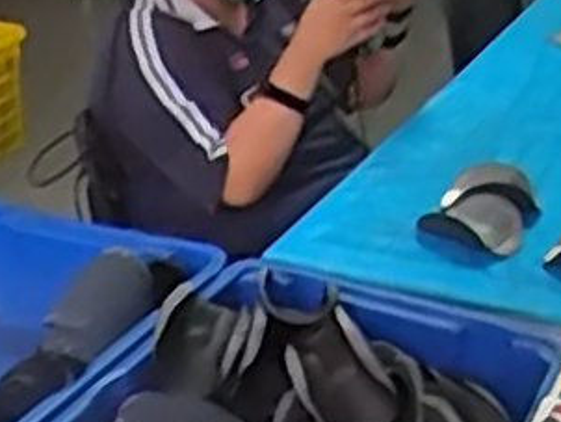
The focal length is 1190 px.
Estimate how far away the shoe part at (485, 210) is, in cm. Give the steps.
Edge pixels: (417, 227), (538, 208)
Physical span ≈ 16.3 cm
Span in pixels = √((538 - 417)² + (227 - 208)²) = 122 px
Distance from the camera = focal length × physical span / span in pixels = 1190 × 16.3 / 122 = 159.0 cm
